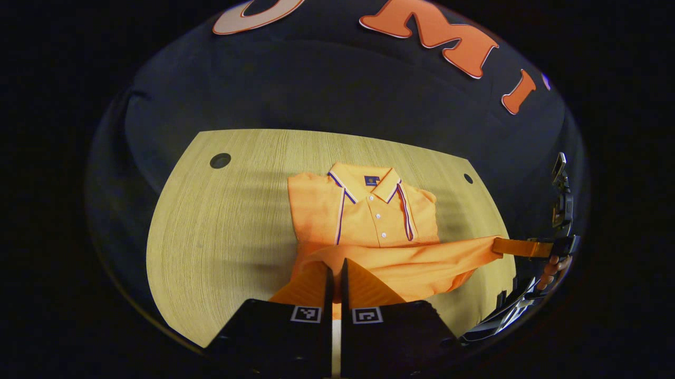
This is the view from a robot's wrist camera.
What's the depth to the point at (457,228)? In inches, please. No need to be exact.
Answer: 14 inches.
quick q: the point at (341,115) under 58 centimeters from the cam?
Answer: Yep.
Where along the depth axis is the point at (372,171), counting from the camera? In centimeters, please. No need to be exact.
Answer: 42 centimeters.
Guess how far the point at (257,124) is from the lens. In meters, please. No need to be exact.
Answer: 0.43 meters.
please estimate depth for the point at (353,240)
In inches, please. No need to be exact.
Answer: 11 inches.
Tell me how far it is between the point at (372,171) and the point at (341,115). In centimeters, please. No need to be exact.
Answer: 20 centimeters.
